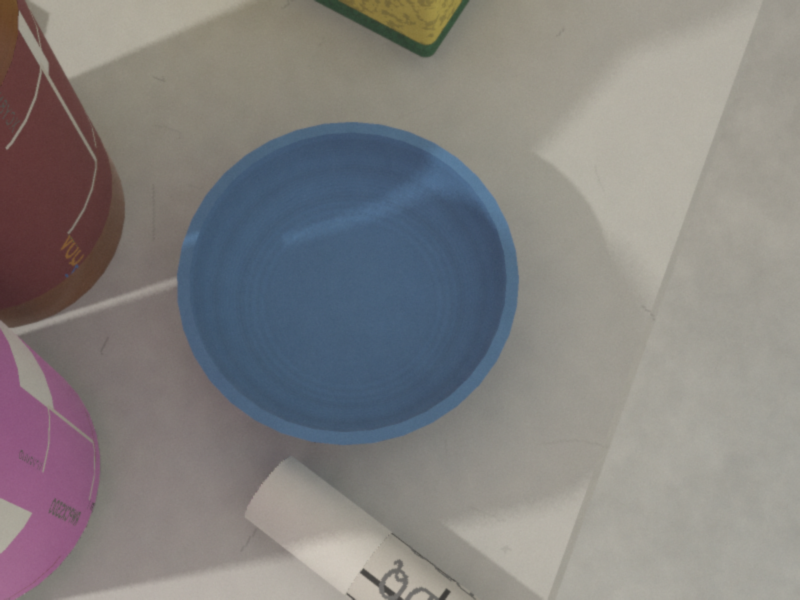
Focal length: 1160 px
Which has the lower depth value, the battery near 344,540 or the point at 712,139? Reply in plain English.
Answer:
The battery near 344,540 is in front.
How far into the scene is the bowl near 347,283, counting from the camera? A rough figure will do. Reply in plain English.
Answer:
Maybe 12 in.
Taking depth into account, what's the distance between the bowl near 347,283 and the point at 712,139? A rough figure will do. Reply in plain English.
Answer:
It's about 4 in.
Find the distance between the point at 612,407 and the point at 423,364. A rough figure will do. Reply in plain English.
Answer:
About 2 in, straight-line.
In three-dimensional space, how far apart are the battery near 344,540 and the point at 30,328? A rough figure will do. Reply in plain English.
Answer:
About 4 in apart.
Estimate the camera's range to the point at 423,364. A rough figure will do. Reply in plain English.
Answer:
Its depth is about 12 in.
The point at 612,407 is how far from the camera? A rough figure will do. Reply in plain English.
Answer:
Around 12 in.
